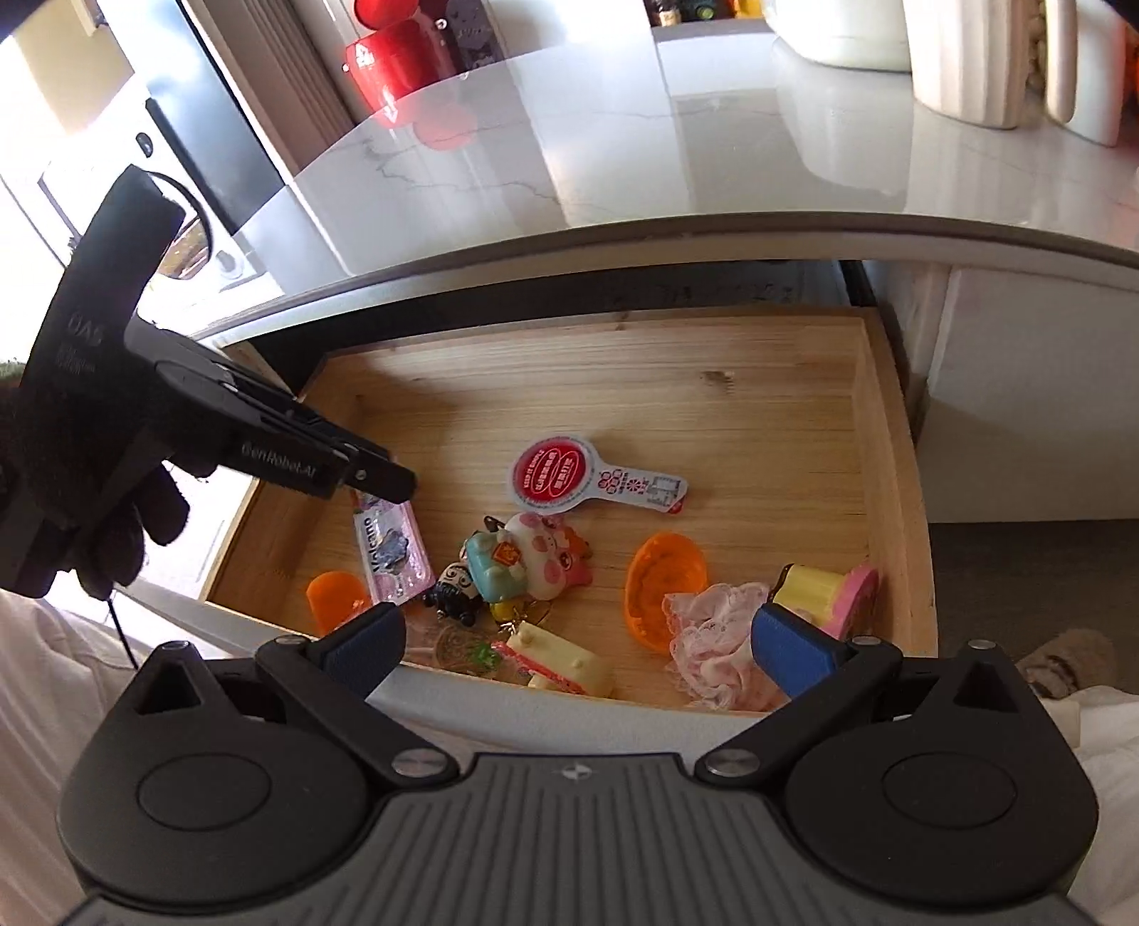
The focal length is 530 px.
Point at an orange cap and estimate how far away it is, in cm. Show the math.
Position in the image: (665, 578)
Opposite edges: (633, 638), (688, 538)
Span in the image = sqrt((688 - 633)^2 + (638 - 538)^2) = 114 px
Actual span: about 5.6 cm
Distance = focal length * actual span / span in the image = 530 * 5.6 / 114 = 26.0 cm
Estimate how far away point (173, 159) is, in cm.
111.9
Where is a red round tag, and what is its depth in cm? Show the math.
Position in the image: (562, 467)
Opposite edges: (511, 476), (665, 473)
Span in the image = sqrt((665 - 511)^2 + (476 - 473)^2) = 154 px
Actual span: about 9.4 cm
Distance = focal length * actual span / span in the image = 530 * 9.4 / 154 = 32.4 cm
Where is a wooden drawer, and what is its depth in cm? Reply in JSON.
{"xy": [889, 442], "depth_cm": 21.6}
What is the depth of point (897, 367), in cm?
23.5
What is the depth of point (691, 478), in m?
0.303
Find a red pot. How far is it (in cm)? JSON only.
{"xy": [399, 53], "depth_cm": 94.5}
